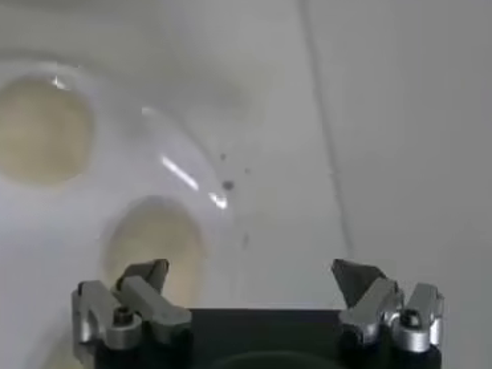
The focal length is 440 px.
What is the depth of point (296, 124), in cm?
44.1
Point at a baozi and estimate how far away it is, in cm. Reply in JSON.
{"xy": [37, 129], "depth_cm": 32.3}
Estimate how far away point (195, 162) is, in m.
0.376
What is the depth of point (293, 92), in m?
0.446
